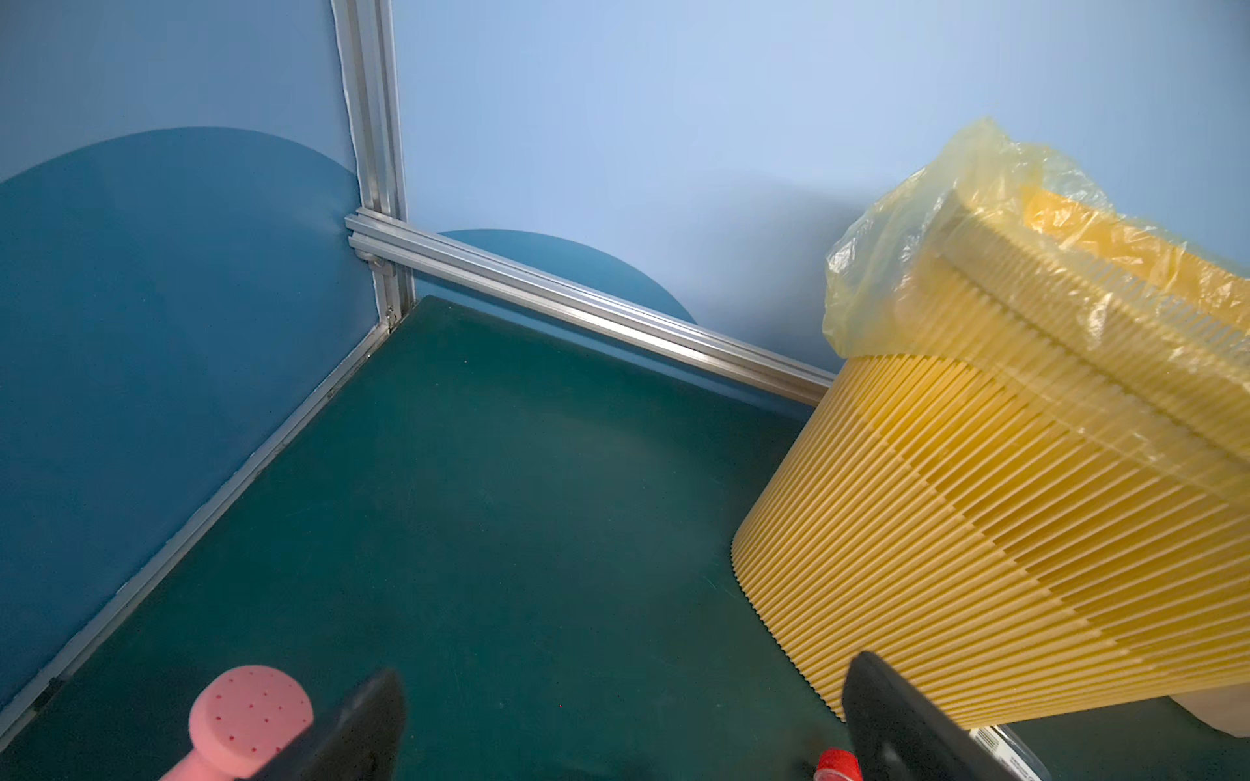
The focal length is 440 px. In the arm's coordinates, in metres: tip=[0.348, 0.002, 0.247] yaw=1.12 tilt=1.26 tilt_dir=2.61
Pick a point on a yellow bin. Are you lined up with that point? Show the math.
Yellow bin: at (996, 524)
Going straight down, the gripper lands: below the picture
Error right in the picture ≈ 0.200 m
Error up in the picture ≈ 0.088 m
Picture right, in the arm's axes = (cos(yaw), sin(yaw)) = (cos(1.12), sin(1.12)) = (0.436, 0.900)
Picture up, in the arm's axes = (-sin(yaw), cos(yaw)) = (-0.900, 0.436)
Move = error right × picture right + error up × picture up = 0.200 × (0.436, 0.900) + 0.088 × (-0.900, 0.436) = (0.008, 0.218) m
Goal = tip + move = (0.348, 0.002) + (0.008, 0.218) = (0.356, 0.220) m
Distance to move = √(0.008² + 0.218²) = 0.218 m
Lined up (within 0.02 m)? 0.218 ≥ 0.02, so no
